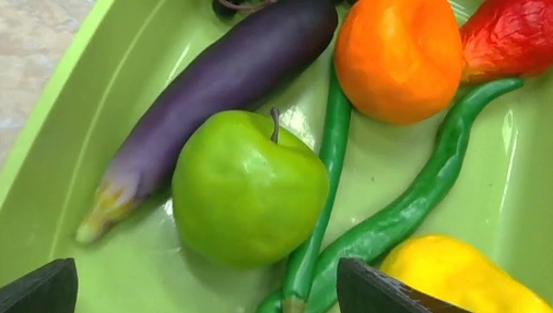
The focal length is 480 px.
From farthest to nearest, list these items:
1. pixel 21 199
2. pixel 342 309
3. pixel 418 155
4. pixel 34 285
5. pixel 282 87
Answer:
pixel 418 155 → pixel 282 87 → pixel 21 199 → pixel 342 309 → pixel 34 285

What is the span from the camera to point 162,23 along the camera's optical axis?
29.1cm

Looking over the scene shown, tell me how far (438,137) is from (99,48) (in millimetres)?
211

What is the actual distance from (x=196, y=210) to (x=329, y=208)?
0.272 feet

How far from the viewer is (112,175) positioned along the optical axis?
25.4 cm

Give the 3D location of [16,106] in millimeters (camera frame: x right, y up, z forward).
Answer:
(-167, 32, 285)

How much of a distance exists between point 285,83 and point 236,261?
0.12 meters

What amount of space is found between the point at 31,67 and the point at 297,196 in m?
0.20

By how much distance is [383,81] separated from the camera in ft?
0.87

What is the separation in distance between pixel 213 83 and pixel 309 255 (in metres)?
0.11

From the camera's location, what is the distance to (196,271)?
0.880 ft

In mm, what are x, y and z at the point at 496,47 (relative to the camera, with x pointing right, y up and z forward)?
(131, 66, 305)

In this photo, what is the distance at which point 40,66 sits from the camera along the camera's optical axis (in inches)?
11.68

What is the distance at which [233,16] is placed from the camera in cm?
32.1

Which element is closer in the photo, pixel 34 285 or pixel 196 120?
pixel 34 285

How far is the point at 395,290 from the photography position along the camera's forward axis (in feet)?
0.38

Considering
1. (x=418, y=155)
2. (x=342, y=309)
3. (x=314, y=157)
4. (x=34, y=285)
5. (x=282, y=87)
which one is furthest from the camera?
(x=418, y=155)

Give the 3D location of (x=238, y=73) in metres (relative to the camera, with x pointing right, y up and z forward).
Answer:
(-0.022, 0.047, 0.269)

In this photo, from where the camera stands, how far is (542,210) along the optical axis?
293 millimetres

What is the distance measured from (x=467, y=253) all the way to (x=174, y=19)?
216 millimetres

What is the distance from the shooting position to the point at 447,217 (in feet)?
1.00

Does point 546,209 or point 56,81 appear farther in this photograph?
point 546,209

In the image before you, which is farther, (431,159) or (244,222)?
(431,159)
